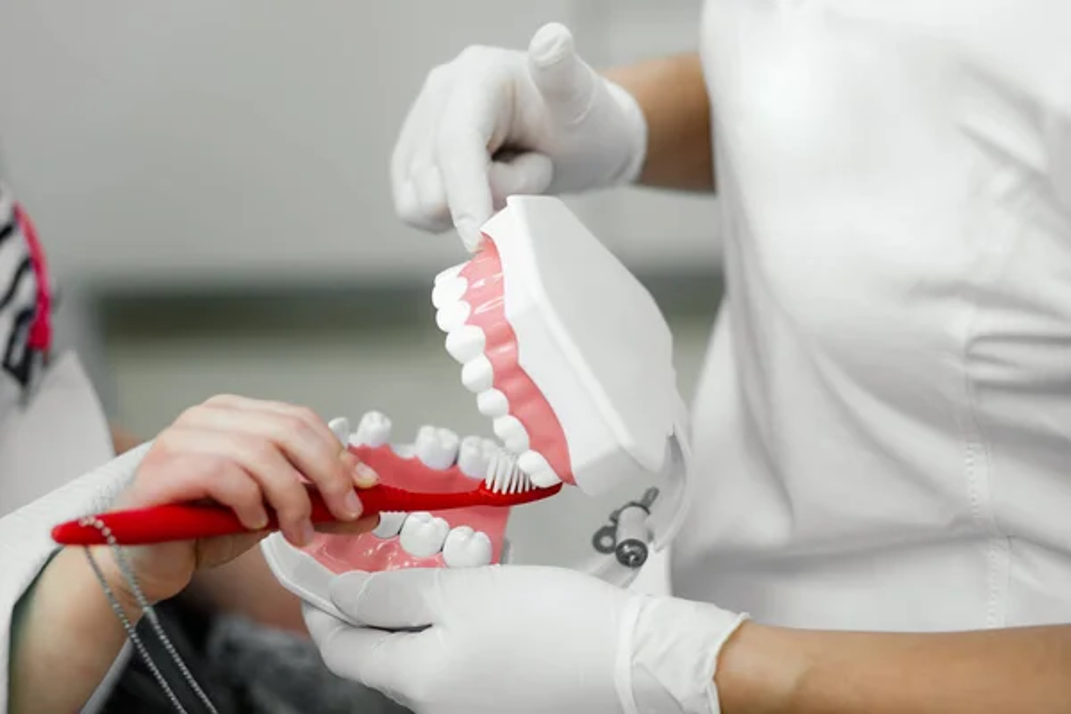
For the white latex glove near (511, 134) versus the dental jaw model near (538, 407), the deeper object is the white latex glove.
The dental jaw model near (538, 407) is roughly 13.5 cm across.
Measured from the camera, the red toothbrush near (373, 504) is 70.8 cm away.
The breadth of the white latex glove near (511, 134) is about 8.0 cm.
